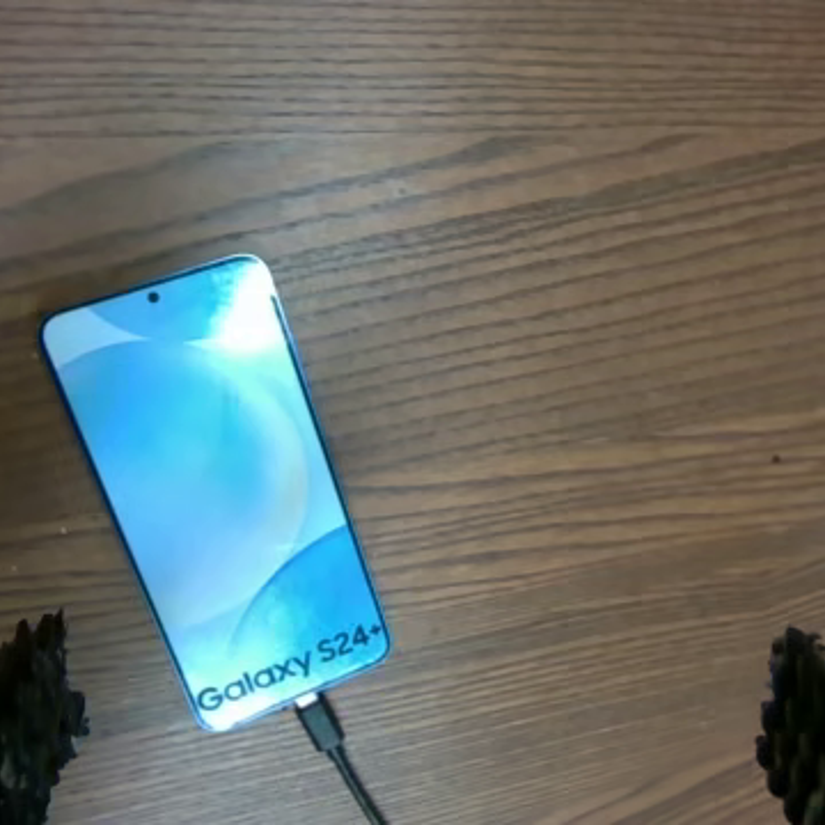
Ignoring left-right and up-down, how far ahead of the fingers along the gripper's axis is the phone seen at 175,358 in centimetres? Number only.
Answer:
15.4
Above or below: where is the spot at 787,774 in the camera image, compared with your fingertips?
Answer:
below
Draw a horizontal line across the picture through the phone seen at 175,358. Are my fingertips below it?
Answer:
yes
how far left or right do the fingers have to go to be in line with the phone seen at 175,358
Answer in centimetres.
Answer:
left by 8.0
